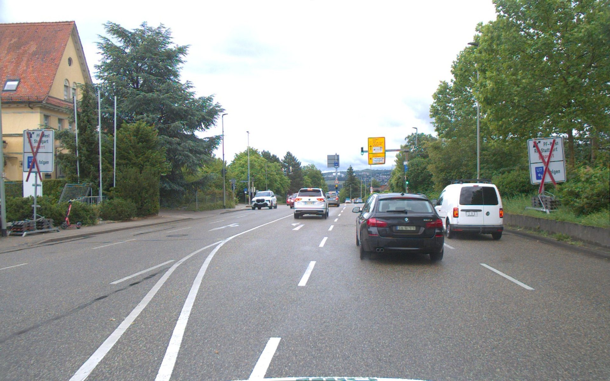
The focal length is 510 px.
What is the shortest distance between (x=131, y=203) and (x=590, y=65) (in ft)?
77.8

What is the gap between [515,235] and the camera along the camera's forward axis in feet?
60.8

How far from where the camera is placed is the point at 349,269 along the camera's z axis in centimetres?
1008

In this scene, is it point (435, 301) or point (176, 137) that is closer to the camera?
point (435, 301)

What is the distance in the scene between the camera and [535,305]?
22.9 ft

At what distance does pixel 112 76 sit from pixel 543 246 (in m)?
39.4

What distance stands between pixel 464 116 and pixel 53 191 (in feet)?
87.4

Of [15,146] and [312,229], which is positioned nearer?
[312,229]

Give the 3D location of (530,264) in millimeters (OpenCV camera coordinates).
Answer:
(4664, 1560, 10833)

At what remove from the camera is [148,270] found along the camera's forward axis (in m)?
10.1

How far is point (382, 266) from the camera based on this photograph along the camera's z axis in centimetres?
1052

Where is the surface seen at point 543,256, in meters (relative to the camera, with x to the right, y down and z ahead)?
(5.69, 1.60, 12.52)

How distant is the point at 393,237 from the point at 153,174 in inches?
943

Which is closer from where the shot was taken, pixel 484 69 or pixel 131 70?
pixel 484 69

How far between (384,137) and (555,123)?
1537 inches

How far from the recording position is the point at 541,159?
19216mm

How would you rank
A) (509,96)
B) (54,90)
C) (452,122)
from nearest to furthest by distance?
(509,96), (452,122), (54,90)

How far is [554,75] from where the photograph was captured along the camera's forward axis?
932 inches

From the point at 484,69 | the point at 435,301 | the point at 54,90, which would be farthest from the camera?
the point at 54,90

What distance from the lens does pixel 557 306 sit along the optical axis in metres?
6.92

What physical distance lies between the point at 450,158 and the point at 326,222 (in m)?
12.9

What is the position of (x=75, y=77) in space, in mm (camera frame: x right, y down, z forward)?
(-22299, -9935, 48778)

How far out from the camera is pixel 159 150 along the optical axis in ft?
130
